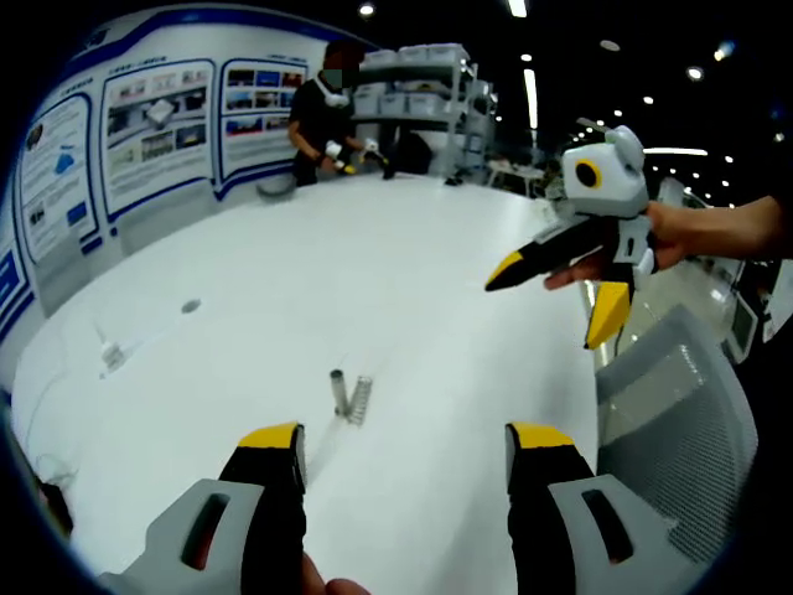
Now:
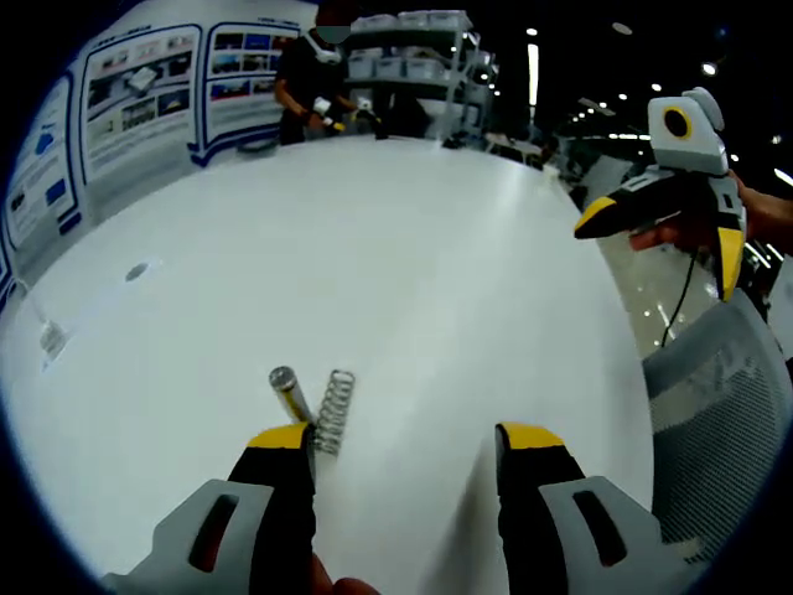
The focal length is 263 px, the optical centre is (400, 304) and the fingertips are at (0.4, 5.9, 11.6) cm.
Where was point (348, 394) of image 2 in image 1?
[368, 392]
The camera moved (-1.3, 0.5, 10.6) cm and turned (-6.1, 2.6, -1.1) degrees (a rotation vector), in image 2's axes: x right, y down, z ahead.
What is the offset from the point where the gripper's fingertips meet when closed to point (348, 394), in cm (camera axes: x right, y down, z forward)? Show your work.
Same point in image 1: (368, 392)
Lens distortion: small
With the camera's turn undone = (368, 392) rotated by (6.1, -2.6, 1.1) degrees = (356, 362)
Parallax in y = 362 - 394 = -32 px
Pixels from centre = 362 - 304 = 58 px
Depth = (focal length * move down - pixels from centre * move ahead) / parallax = (263 * 0.5 - 58 * 10.6) / (-32) = (131.5 - 614.8) / (-32) = -483.3 / (-32) = 15.1 cm
Right of the camera: about -3.2 cm
Down from the camera: about 5.5 cm
From the fingertips = (right, down, depth) - fingertips = (-3.2, 5.5, 15.1) - (0.4, 5.9, 11.6) = (-3.6, -0.4, 3.5) cm
Would closing now pinch that exact spot? no
